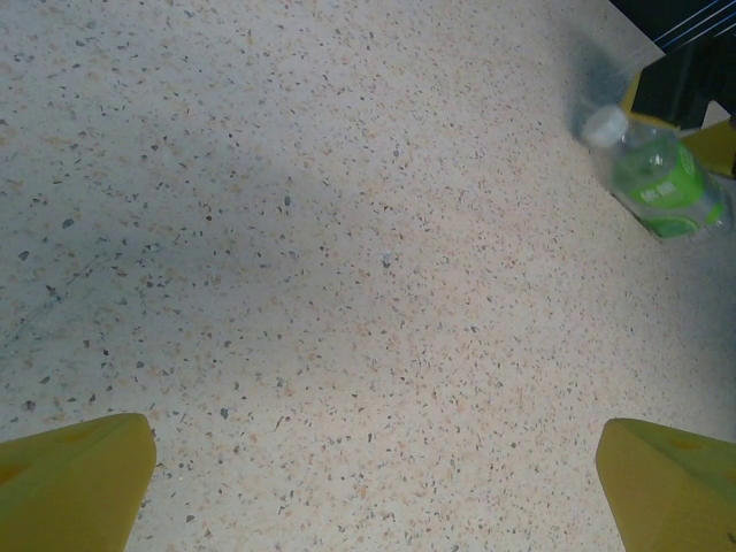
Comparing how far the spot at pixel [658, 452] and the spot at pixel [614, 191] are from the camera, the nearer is the spot at pixel [658, 452].
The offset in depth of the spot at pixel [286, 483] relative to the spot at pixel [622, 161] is -21 centimetres.
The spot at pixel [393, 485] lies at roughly 22 centimetres from the camera.
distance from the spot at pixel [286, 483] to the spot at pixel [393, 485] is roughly 6 centimetres
